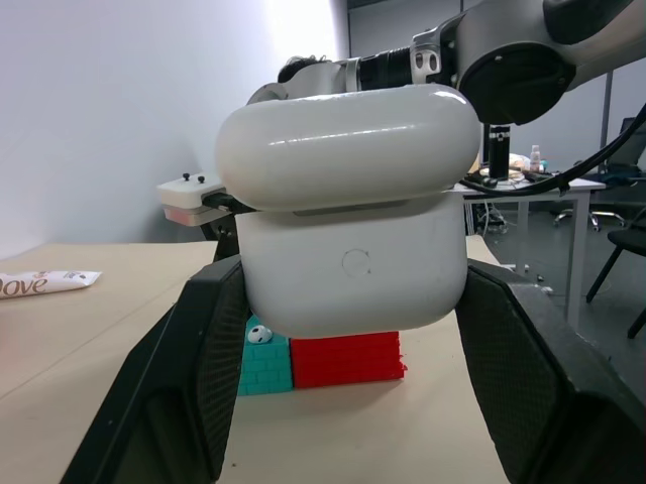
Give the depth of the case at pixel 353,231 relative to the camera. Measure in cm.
~8.5 centimeters
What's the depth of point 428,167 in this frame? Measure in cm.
~7.7 centimeters
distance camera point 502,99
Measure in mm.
~270 millimeters
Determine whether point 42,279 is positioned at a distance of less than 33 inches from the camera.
yes
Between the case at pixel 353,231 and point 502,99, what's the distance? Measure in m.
~0.241 meters
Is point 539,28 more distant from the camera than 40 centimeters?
no
